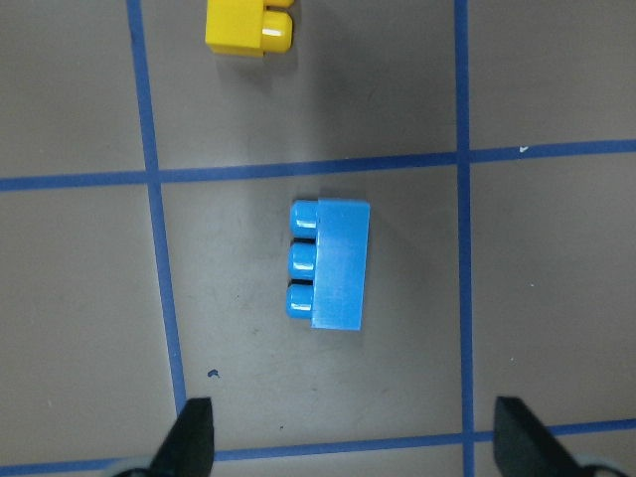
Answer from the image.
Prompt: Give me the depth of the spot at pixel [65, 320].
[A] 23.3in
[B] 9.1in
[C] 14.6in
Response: C

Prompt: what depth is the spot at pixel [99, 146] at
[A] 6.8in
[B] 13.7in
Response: B

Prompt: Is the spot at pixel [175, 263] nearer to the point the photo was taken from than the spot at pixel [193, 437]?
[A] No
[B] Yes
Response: A

